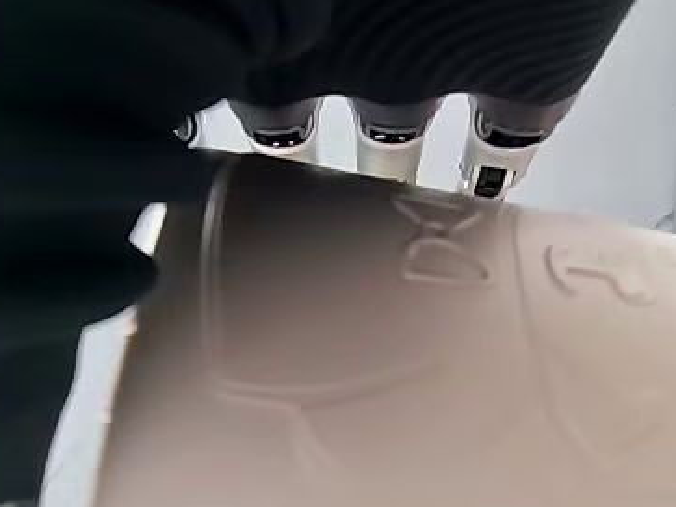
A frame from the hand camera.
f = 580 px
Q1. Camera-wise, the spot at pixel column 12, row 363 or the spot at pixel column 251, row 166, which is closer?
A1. the spot at pixel column 12, row 363

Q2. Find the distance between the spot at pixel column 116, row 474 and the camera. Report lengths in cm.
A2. 7.3 centimeters

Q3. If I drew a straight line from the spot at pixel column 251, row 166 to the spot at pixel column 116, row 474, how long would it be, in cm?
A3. 4.9 centimeters

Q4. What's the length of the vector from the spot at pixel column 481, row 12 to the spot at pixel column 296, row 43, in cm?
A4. 2.3 centimeters

